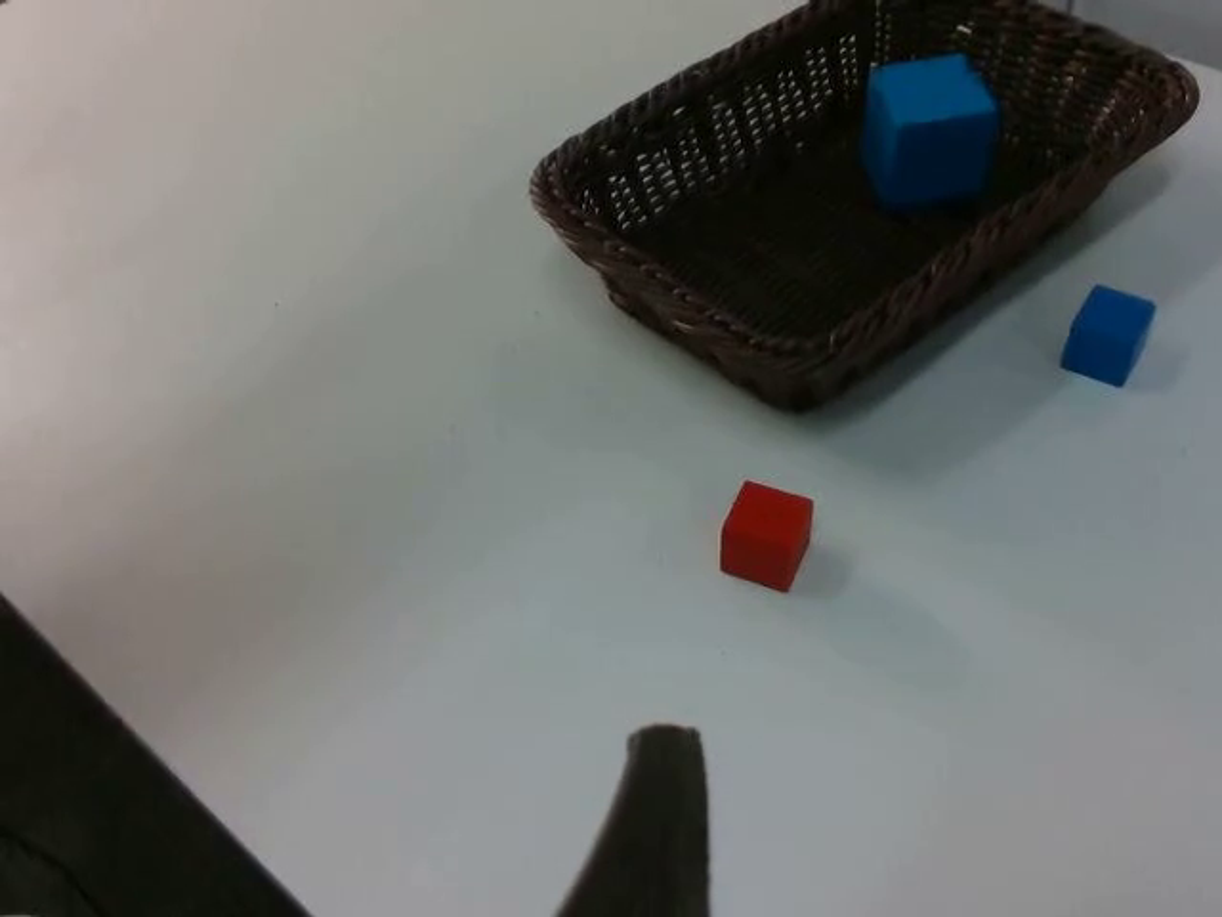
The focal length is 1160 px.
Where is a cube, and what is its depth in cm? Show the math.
Position in the image: (928, 130)
Endpoints: (931, 58), (931, 207)
Size in the image = 207 - 58 = 149 px
True size ≈ 7.2 cm
Distance from the camera = focal length × true size / size in the image = 1160 × 7.2 / 149 = 56.1 cm
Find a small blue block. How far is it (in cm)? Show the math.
Position in the image: (1108, 333)
Endpoints: (1093, 378), (1122, 291)
Size in the image = √((1122 - 1093)² + (378 - 291)²) = 92 px
True size ≈ 4.0 cm
Distance from the camera = focal length × true size / size in the image = 1160 × 4.0 / 92 = 50.4 cm
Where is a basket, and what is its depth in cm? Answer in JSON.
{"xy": [669, 287], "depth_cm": 50.2}
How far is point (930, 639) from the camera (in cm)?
45.1
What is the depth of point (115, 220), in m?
0.659
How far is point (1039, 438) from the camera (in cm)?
51.4
